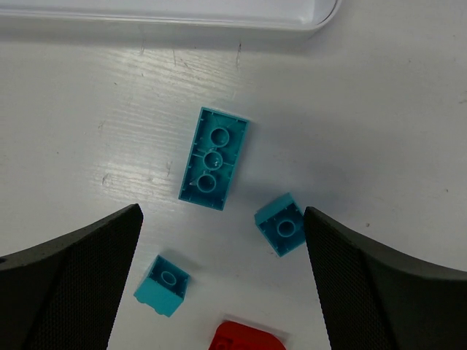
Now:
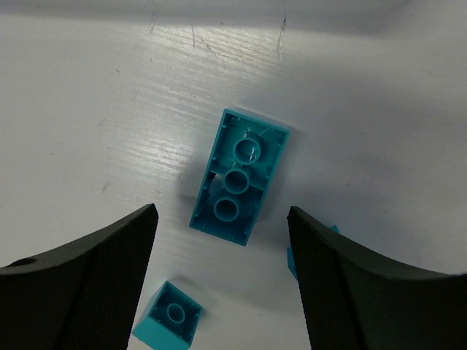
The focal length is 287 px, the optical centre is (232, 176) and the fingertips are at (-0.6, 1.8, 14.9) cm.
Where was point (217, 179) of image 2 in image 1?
[198, 160]
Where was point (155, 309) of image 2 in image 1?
[152, 273]
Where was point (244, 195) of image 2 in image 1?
[219, 171]
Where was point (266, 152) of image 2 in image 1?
[233, 138]
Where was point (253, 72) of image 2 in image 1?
[220, 82]
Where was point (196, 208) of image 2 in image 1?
[183, 184]
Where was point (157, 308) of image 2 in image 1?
[154, 273]
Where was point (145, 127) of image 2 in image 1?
[138, 126]
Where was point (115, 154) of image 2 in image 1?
[113, 149]
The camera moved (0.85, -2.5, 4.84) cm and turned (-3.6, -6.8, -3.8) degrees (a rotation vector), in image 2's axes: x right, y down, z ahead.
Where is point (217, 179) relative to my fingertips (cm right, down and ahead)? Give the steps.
In image 1: (198, 160)
Lens distortion: small
Without the rotation = (198, 160) rotated by (3.6, 6.8, 3.8) degrees = (234, 141)
Parallax in y = 141 - 179 = -38 px
Pixels from centre = 141 - 176 = -35 px
Depth = (focal length * move down - pixels from centre * move ahead) / parallax = (287 * (-2.5) - (-35) * 4.84) / (-38) = (-717.5 - (-169.4)) / (-38) = -548.1 / (-38) = 14.4 cm
Right of the camera = (x - centre x) * depth / focal length = (217 - 232) * 14.4 / 287 = -0.8 cm
Down from the camera = (y - centre y) * depth / focal length = (179 - 176) * 14.4 / 287 = 0.2 cm
Offset = (right, down, depth) - fingertips = (-0.8, 0.2, 14.4) - (-0.6, 1.8, 14.9) = (-0.2, -1.6, -0.5) cm
If I closed now, would that point be between the fingertips? maybe
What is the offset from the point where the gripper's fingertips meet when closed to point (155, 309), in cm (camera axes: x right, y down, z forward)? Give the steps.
In image 1: (152, 273)
Lens distortion: small
Without the rotation = (152, 273) rotated by (3.6, 6.8, 3.8) degrees = (183, 247)
Parallax in y = 247 - 309 = -62 px
Pixels from centre = 247 - 176 = 71 px
Depth = (focal length * move down - pixels from centre * move ahead) / parallax = (287 * (-2.5) - 71 * 4.84) / (-62) = (-717.5 - 343.64) / (-62) = -1061.14 / (-62) = 17.1 cm
Right of the camera = (x - centre x) * depth / focal length = (155 - 232) * 17.1 / 287 = -4.6 cm
Down from the camera = (y - centre y) * depth / focal length = (309 - 176) * 17.1 / 287 = 7.9 cm
Offset = (right, down, depth) - fingertips = (-4.6, 7.9, 17.1) - (-0.6, 1.8, 14.9) = (-4.0, 6.1, 2.2) cm
If I closed now, would that point be between the fingertips? no
